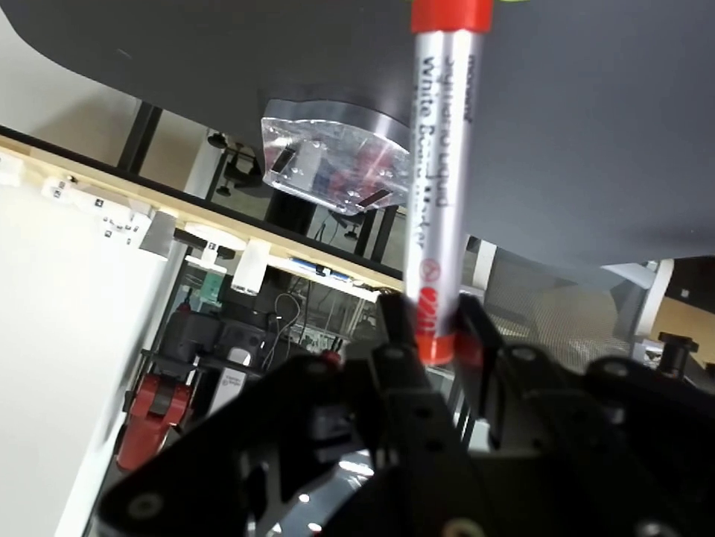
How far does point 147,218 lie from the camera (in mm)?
1566

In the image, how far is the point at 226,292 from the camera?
244.8 centimetres

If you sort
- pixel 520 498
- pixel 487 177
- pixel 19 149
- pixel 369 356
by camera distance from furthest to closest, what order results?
1. pixel 19 149
2. pixel 487 177
3. pixel 369 356
4. pixel 520 498

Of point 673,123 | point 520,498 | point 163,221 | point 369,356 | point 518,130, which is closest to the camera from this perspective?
point 520,498

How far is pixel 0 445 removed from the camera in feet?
6.047

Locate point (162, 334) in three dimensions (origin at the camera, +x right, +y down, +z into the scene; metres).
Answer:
(-0.893, 0.302, 2.459)

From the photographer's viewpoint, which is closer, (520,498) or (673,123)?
(520,498)

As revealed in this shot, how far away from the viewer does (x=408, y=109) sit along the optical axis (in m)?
0.442

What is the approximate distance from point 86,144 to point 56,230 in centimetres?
33.8

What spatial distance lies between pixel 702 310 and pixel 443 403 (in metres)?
2.707

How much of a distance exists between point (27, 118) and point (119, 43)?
1761mm

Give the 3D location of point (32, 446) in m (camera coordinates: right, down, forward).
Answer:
(-1.151, 0.629, 1.877)

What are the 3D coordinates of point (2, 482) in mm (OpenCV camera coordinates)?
(-1237, 744, 1842)

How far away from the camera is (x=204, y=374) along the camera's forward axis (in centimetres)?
235.9

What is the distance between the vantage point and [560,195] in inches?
19.96

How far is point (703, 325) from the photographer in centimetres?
238.2

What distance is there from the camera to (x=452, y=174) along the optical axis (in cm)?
14.3

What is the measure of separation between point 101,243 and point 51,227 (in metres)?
0.176

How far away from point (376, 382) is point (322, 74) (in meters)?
0.358

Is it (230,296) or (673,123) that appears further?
(230,296)

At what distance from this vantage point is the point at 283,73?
0.446 metres

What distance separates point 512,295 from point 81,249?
1531mm

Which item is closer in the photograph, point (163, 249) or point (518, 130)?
point (518, 130)
